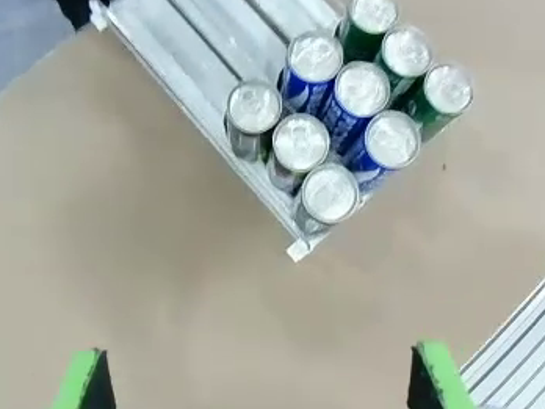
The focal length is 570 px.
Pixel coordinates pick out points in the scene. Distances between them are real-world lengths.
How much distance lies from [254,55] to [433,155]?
0.240 metres

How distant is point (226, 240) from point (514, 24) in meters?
0.470

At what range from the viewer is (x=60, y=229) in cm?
60.4

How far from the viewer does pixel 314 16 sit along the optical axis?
0.653m

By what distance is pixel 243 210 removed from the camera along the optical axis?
0.621 meters

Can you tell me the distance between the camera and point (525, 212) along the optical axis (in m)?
0.643

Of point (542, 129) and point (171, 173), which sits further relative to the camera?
point (542, 129)

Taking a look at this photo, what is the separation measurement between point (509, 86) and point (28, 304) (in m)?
0.637

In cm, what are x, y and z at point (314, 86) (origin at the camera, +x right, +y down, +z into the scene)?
(3.8, -10.7, 50.9)

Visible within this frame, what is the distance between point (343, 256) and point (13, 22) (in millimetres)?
1418

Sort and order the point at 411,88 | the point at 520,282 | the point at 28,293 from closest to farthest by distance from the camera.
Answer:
the point at 411,88, the point at 28,293, the point at 520,282

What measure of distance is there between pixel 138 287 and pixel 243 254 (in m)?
0.121

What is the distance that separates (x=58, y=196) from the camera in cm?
60.9

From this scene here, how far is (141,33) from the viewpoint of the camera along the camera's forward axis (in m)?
0.637

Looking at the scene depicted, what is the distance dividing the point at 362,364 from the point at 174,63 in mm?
403

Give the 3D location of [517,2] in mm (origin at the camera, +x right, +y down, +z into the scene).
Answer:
(336, -272, 686)

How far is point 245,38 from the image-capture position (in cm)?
64.4

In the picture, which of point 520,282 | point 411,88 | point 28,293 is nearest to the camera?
point 411,88

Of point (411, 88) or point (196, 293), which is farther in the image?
point (196, 293)

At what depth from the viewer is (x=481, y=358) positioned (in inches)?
29.22

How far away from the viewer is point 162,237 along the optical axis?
2.002ft

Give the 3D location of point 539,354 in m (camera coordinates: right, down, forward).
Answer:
(0.393, 0.224, 0.750)

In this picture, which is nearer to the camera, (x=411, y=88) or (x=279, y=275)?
(x=411, y=88)
